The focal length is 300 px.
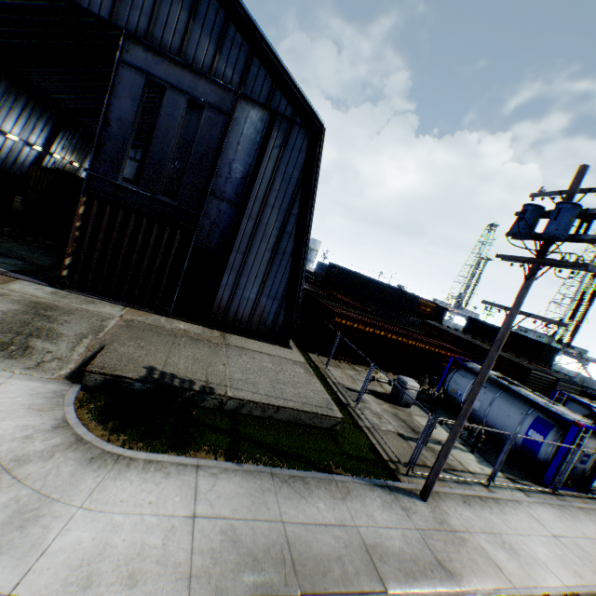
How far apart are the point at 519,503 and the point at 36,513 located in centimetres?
1381

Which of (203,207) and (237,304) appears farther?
(237,304)

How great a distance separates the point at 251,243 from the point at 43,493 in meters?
11.5

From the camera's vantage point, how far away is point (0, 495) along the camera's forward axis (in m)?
4.90

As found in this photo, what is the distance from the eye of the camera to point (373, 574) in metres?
5.95

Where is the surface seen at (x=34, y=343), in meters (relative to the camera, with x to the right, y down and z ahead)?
(-7.73, 1.33, 8.76)

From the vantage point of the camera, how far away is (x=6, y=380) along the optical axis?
736 centimetres

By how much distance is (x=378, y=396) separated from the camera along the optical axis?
51.4 ft

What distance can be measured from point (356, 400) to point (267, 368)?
166 inches

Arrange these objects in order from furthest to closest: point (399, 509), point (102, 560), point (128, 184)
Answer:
1. point (128, 184)
2. point (399, 509)
3. point (102, 560)

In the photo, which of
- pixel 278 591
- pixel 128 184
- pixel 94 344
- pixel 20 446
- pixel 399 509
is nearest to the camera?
pixel 278 591

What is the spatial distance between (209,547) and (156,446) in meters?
2.86

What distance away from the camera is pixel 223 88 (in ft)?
41.6

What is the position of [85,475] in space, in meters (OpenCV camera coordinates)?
(-4.11, 3.43, 5.75)

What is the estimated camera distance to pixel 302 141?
14.2 meters

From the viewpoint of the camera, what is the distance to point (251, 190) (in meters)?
13.9

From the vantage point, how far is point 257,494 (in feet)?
22.3

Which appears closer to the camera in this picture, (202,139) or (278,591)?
(278,591)

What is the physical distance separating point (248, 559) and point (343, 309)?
1679 cm

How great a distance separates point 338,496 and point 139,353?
7.48m

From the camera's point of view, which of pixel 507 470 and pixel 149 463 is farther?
pixel 507 470

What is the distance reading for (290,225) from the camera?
14969mm

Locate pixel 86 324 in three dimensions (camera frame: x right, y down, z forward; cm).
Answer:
(-749, 94, 1053)
